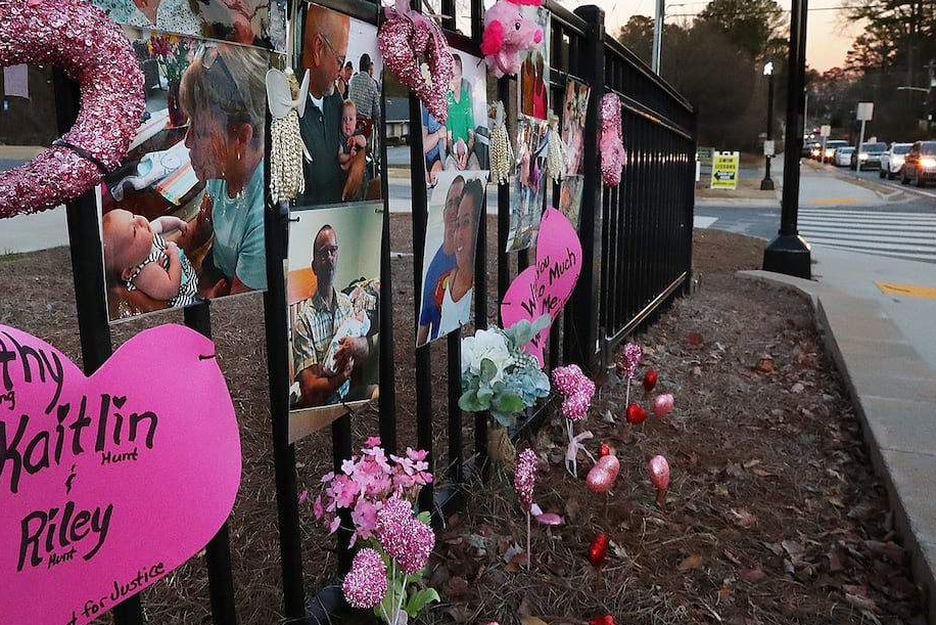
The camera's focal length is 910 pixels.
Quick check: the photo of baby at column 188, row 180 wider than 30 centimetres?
no
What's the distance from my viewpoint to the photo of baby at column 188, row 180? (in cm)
73.4 centimetres
